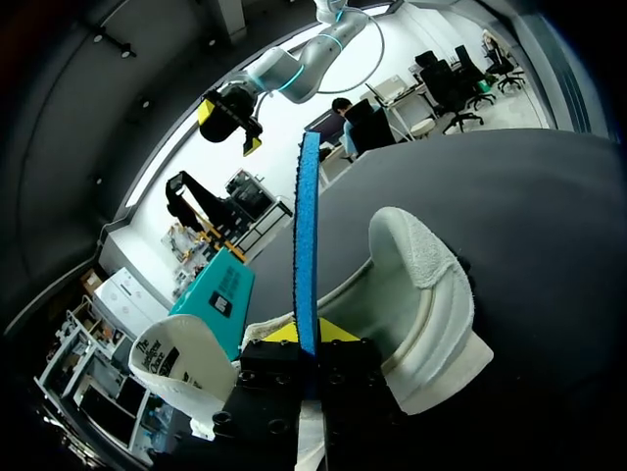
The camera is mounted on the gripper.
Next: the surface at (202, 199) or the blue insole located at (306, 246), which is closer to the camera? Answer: the blue insole located at (306, 246)
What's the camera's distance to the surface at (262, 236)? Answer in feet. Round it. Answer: 10 ft
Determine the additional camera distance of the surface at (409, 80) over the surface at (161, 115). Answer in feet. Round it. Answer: 2 ft
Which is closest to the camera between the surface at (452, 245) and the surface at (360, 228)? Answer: the surface at (452, 245)
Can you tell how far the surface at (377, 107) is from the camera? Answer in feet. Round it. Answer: 5 ft
